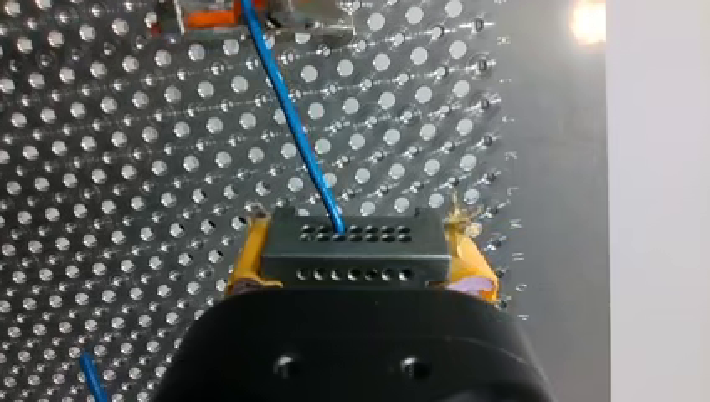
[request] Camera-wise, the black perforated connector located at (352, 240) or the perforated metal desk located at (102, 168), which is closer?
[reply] The black perforated connector.
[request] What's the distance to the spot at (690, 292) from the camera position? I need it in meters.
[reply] Roughly 0.296 m.
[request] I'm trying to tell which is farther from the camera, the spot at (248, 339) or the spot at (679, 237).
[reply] The spot at (679, 237).
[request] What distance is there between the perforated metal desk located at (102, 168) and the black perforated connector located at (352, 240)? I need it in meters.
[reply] Roughly 0.240 m.
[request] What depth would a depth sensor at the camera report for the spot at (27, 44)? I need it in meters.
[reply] Roughly 0.287 m.
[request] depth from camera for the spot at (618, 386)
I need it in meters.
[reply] Roughly 0.315 m.
